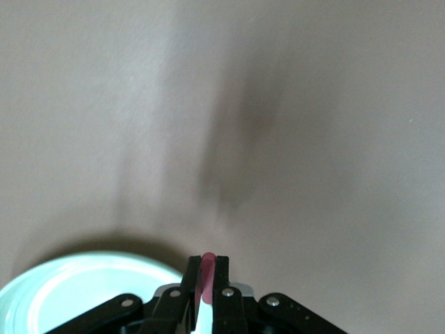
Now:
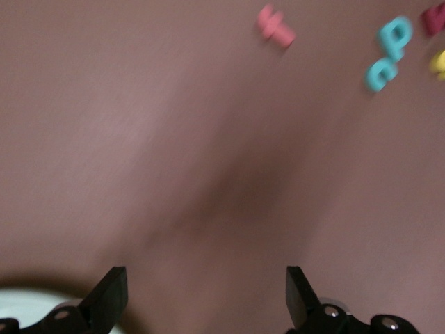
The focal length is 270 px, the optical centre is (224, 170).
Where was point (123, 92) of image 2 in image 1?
[81, 38]
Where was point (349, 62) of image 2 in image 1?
out of view
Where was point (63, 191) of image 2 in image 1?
[70, 160]
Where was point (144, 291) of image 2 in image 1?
[181, 230]
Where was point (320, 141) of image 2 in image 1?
[321, 14]
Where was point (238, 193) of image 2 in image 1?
[241, 108]
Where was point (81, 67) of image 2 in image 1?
[26, 25]
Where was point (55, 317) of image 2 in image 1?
on the gripper
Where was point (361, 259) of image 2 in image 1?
[404, 140]
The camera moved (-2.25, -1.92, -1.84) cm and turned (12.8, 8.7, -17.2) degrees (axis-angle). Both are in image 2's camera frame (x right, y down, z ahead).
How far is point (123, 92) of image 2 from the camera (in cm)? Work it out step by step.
In image 1: (81, 38)
Lens distortion: small
With the camera's turn undone = (81, 38) rotated by (-12.8, -8.7, 17.2) degrees = (79, 58)
Shift in x = 79 - 123 = -44 px
Pixels from centre = 79 - 224 = -145 px
Depth = (focal length * move right - pixels from centre * move ahead) / shift = (270 * (-2.25) - (-145) * (-1.84)) / (-44) = (-607.5 - 266.8) / (-44) = -874.3 / (-44) = 19.9 cm
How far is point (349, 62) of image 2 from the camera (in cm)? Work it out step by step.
In image 1: out of view, so can't triangulate
Estimated depth ≈ 22.7 cm
